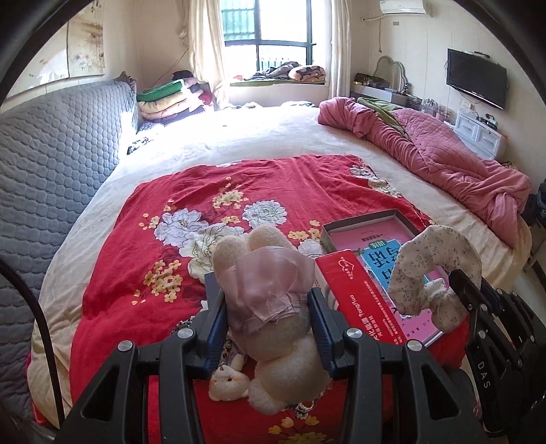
Prompt: Find the real distance, not the image one, between the red book located at (x=362, y=301) and the surface at (x=110, y=334).
A. 188 mm B. 411 mm C. 86 mm D. 902 mm
Response: B. 411 mm

Prompt: Find the real distance, not the image one, between the pink dress located at (x=270, y=273) and the red floral quilt located at (x=137, y=256).
A. 210 mm B. 300 mm C. 616 mm D. 430 mm
Response: D. 430 mm

Prompt: Find the real distance, not the image one, between the surface at (x=156, y=397) and the surface at (x=232, y=286).
A. 282 mm B. 559 mm
Response: A. 282 mm

